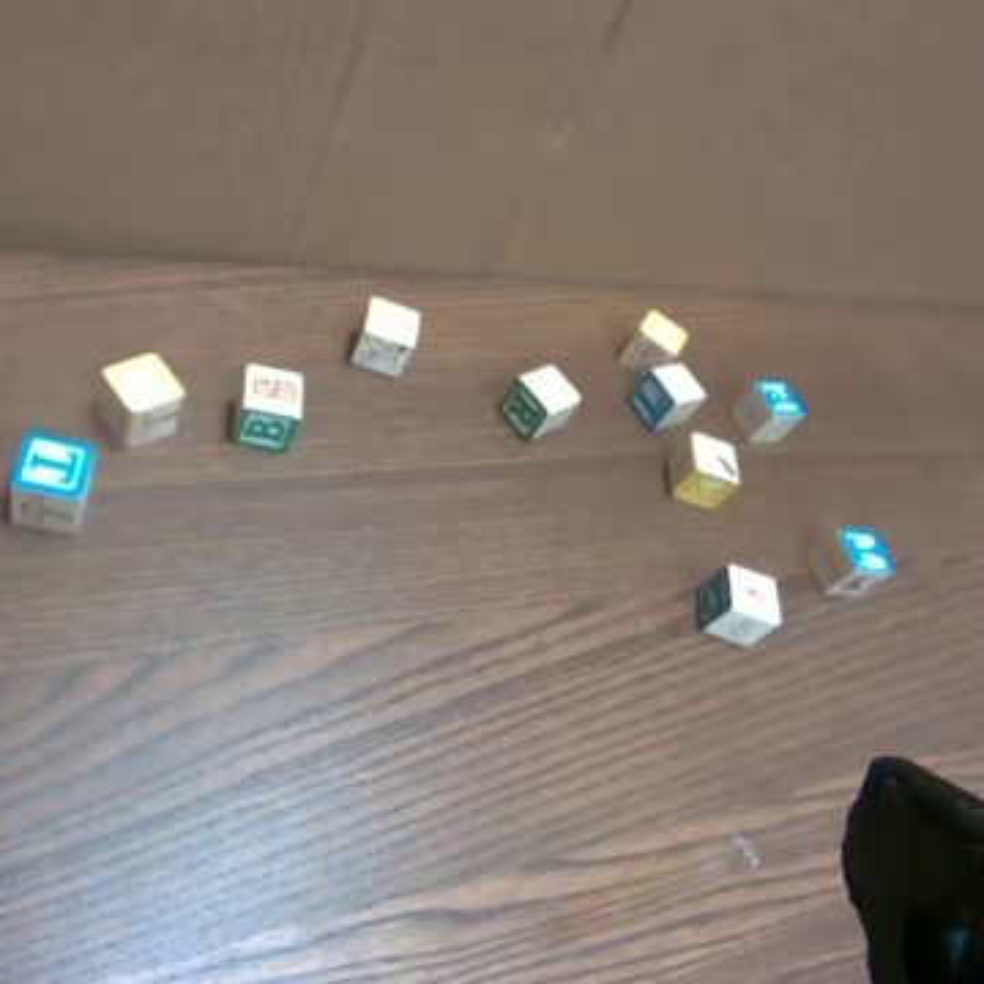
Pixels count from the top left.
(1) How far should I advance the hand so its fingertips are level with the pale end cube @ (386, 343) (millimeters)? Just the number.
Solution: 426
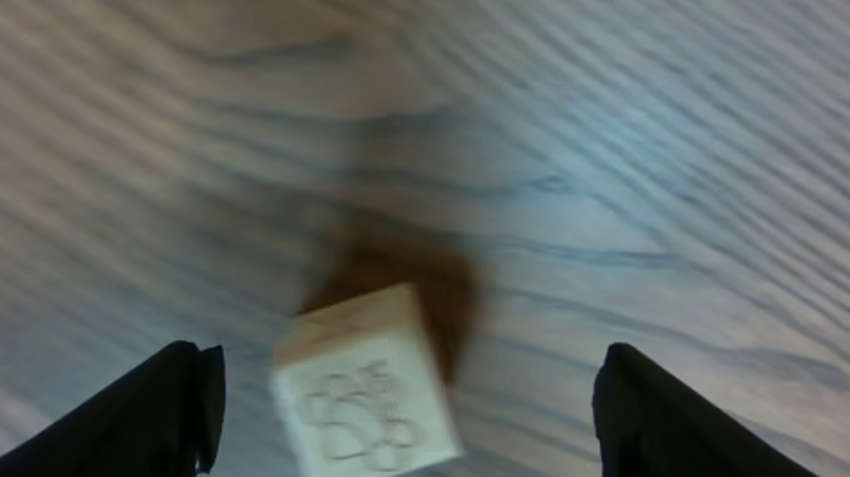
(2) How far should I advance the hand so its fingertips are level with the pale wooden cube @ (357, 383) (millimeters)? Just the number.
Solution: 10
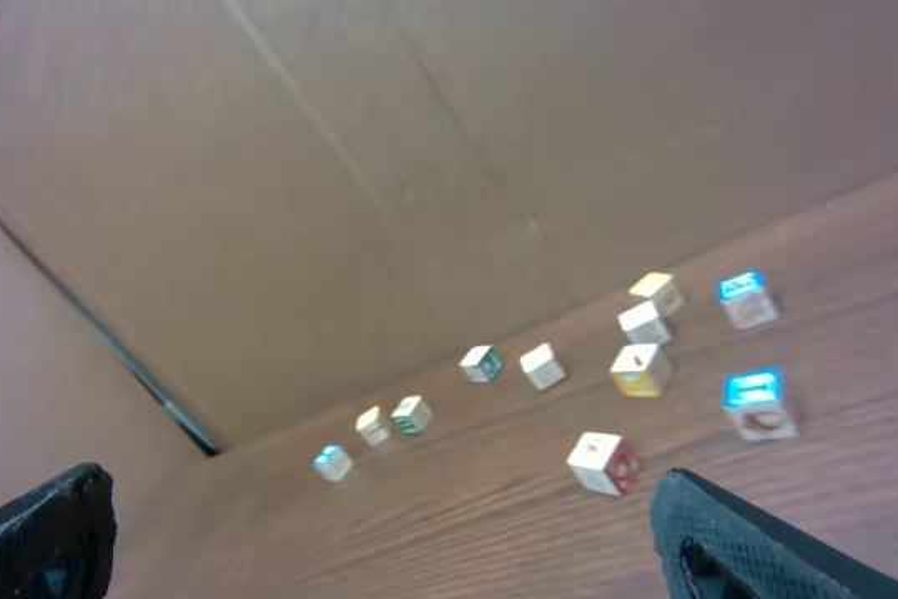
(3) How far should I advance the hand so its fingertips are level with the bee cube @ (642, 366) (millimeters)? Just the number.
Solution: 286
